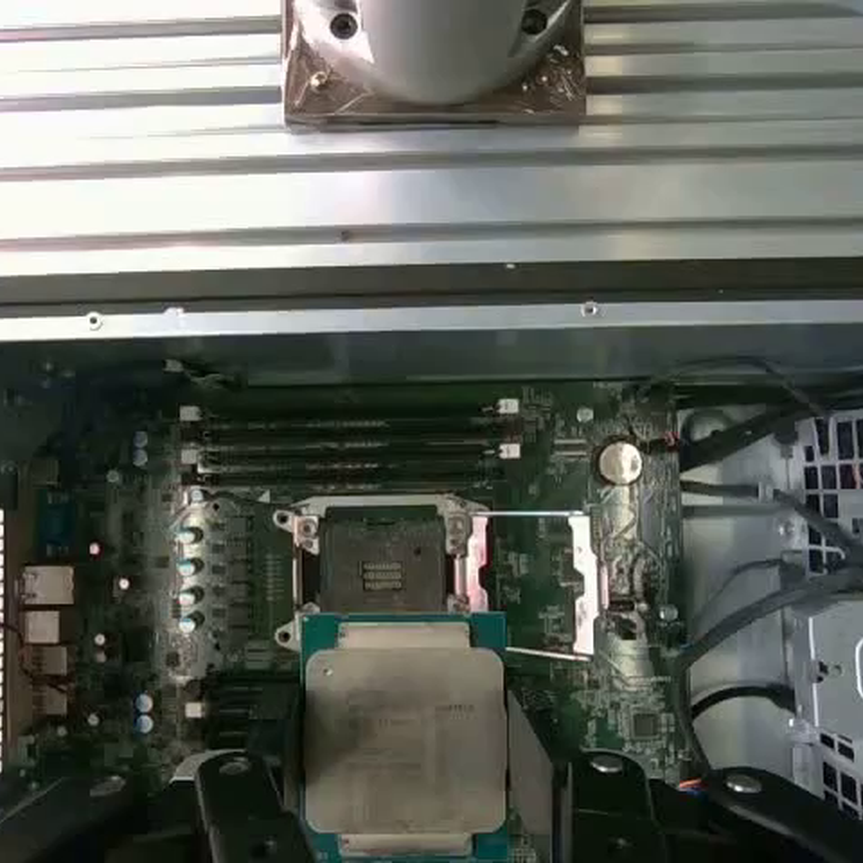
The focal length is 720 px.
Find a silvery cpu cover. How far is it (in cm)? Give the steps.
Pixel: (365, 62)
Edges: (284, 62), (583, 62)
Size in pixels = 583 − 284 = 299 px
True size ≈ 15.5 cm
Distance = focal length × true size / size in pixels = 720 × 15.5 / 299 = 37.3 cm
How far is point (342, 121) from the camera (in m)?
0.38
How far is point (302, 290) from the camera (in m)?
0.20
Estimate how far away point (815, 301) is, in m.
0.20
